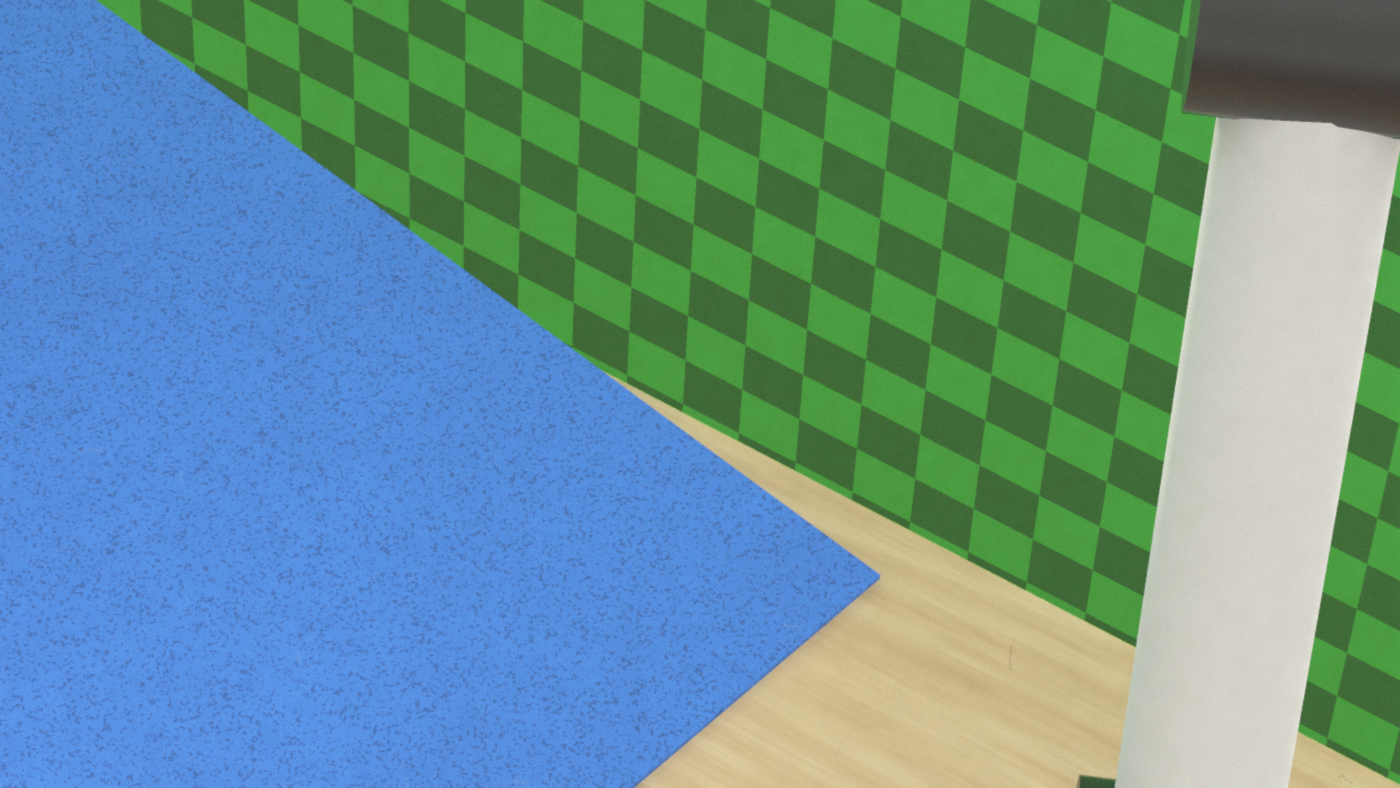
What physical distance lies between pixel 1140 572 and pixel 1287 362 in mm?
949

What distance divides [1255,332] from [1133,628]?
99.0cm

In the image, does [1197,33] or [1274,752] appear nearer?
[1197,33]

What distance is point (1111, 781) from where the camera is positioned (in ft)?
5.501

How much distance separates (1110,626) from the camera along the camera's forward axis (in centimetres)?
251.9

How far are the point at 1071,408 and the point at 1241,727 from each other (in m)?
0.819

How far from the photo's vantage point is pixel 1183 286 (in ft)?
7.606

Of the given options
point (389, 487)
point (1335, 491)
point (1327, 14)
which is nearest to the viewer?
point (1327, 14)

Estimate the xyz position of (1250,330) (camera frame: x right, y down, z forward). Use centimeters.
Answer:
(16.7, -1.9, 153.1)

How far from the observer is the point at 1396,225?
7.254ft

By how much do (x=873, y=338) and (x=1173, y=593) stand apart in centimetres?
88.8

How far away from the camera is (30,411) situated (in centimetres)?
195.3

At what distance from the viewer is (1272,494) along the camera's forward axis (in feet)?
5.119

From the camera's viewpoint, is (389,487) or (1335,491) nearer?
(1335,491)

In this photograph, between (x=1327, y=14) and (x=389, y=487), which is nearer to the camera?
(x=1327, y=14)

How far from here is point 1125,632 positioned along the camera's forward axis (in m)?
2.516

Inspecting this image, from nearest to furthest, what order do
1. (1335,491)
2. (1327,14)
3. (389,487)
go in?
(1327,14)
(1335,491)
(389,487)

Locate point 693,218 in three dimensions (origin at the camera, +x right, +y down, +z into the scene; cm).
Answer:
(-0.3, -8.7, 249.4)

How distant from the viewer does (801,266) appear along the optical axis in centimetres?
247.0

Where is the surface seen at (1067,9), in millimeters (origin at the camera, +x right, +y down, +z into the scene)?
(164, -171, 2240)

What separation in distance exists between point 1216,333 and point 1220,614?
10.0 centimetres

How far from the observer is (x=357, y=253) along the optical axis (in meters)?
2.014

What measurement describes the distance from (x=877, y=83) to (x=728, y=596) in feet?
1.630
